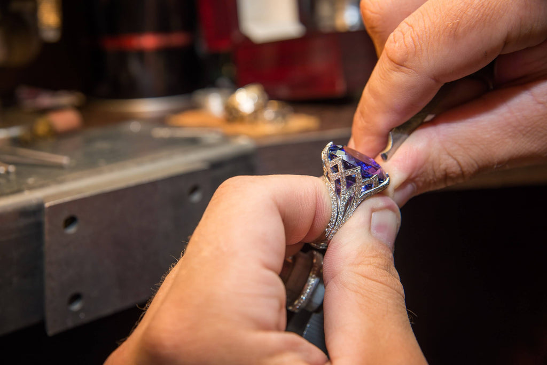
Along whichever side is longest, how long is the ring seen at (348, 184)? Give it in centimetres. about 2.9 cm
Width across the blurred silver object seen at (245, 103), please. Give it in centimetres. about 2.9 cm
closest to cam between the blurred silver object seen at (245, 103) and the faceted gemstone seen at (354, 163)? the faceted gemstone
